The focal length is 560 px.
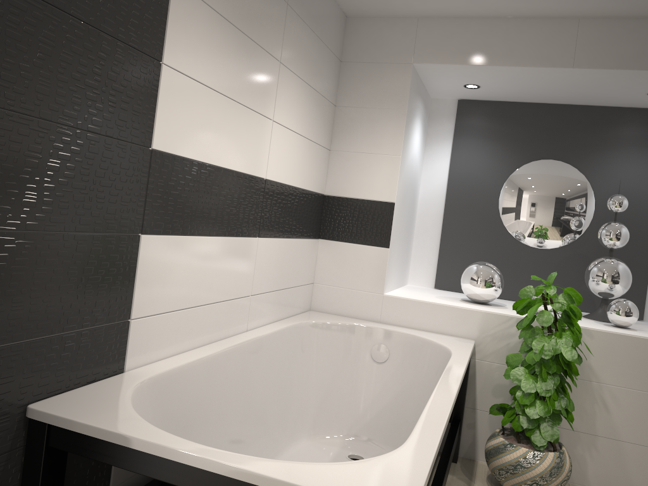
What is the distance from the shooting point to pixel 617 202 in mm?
3408

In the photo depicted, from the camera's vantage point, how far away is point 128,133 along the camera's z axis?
1.70 metres

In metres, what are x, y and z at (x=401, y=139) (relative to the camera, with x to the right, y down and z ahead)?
(0.47, -0.51, 3.37)

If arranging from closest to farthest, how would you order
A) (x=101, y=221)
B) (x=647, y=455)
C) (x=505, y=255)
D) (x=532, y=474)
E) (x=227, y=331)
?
(x=101, y=221), (x=227, y=331), (x=532, y=474), (x=647, y=455), (x=505, y=255)

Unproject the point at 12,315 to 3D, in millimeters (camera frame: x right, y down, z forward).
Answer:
(-766, 223, 1378)

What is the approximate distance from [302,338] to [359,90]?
60.9 inches

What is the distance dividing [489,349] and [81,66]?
257 cm

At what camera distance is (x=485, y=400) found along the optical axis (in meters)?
3.18

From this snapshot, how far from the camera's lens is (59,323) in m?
1.53

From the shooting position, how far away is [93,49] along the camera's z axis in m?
1.52

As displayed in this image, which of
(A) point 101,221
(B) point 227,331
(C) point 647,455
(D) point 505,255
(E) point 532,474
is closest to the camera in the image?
(A) point 101,221

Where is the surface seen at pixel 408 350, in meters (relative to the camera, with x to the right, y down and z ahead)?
(0.47, 0.70, 3.14)

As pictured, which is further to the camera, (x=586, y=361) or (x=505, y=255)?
(x=505, y=255)

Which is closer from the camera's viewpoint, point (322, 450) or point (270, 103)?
point (270, 103)

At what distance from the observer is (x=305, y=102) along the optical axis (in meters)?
3.03

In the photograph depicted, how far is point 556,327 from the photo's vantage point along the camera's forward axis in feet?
9.43

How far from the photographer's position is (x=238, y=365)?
94.6 inches

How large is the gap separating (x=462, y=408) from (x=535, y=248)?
1.35 meters

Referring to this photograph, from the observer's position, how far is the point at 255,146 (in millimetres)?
2521

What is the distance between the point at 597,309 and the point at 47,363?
3.14 m

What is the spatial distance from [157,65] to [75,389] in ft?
3.33

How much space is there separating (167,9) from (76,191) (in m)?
0.68

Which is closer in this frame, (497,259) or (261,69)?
(261,69)
